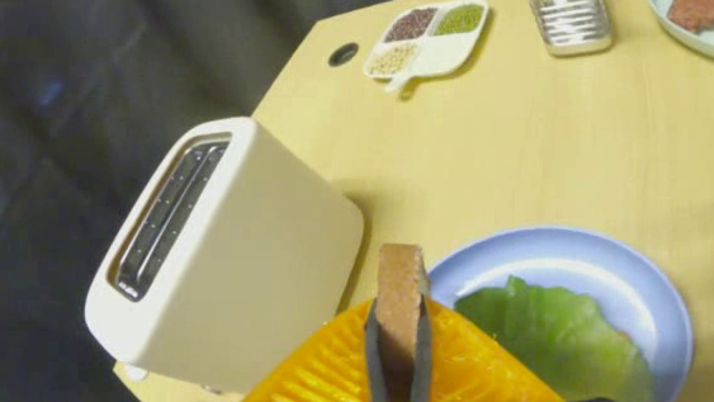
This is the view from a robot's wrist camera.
Between point (202,235) and the leafy greens at (564,337), the one that lies farther from the camera is point (202,235).
Between the blue plate at (596,268) and the orange ribbed mat at (330,369), the one that lies farther from the camera is the blue plate.
Between the cream toaster at (228,255) and point (308,227), the one that lies farther from the camera is point (308,227).
